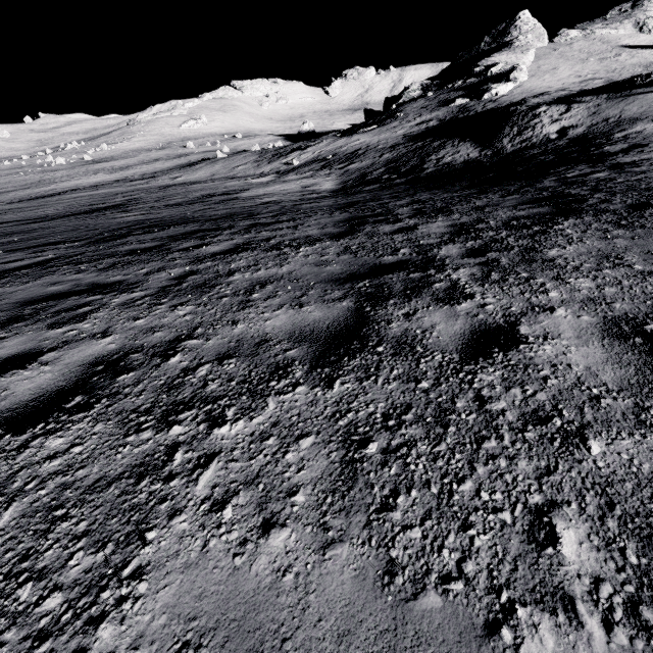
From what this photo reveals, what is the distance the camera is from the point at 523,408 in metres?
1.88

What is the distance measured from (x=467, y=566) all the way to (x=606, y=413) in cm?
123

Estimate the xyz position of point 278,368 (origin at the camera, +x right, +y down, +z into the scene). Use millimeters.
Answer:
(-367, 321, 2473)

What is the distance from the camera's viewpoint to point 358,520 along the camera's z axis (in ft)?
4.66

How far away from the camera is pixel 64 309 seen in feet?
12.9

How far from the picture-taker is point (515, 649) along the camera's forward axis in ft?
3.36

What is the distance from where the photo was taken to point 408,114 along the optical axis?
45.2m

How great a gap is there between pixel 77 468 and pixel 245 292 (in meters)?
2.46

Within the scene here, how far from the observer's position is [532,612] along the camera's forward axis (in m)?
1.10

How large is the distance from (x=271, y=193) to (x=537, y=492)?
21.3m

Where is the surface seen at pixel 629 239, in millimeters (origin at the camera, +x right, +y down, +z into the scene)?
(3960, -1142, 4273)

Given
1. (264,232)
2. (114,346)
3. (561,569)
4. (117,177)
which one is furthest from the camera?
(117,177)

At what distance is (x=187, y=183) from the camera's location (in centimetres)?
3491

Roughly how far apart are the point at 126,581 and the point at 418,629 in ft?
3.70

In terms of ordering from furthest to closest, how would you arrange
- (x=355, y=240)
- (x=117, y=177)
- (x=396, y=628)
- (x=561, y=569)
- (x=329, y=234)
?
(x=117, y=177), (x=329, y=234), (x=355, y=240), (x=561, y=569), (x=396, y=628)

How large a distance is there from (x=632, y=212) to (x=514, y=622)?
6.89m

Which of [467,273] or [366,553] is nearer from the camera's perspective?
[366,553]

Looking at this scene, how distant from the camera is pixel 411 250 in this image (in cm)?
486

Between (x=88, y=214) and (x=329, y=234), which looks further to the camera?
(x=88, y=214)

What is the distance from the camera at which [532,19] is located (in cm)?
5806

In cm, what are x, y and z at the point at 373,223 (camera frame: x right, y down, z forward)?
(102, -219, 699)

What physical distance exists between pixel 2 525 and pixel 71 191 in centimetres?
5186

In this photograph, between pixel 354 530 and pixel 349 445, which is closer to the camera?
pixel 354 530
